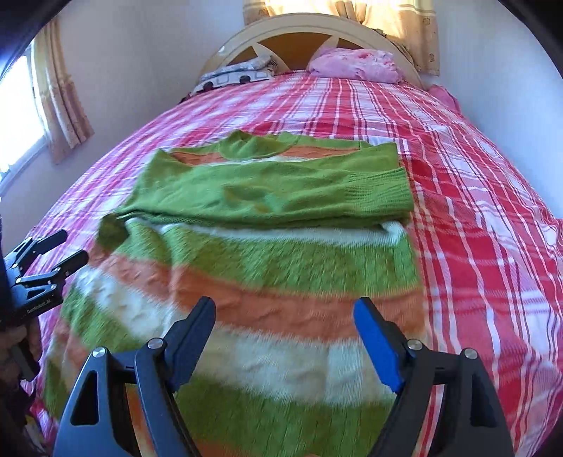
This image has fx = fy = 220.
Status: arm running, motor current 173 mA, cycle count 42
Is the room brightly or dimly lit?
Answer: Brightly lit
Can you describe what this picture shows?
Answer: A striped green, orange and white cloth lies partly folded on a bed with a red and white patterned sheet, with pillows near a curved headboard and black gripper fingers in front.
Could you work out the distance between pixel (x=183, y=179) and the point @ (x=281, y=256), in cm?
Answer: 21.0 centimeters
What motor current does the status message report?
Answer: 173 mA
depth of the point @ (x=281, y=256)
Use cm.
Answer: 16.5 centimeters
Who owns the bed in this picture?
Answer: The photo can't tell me that.
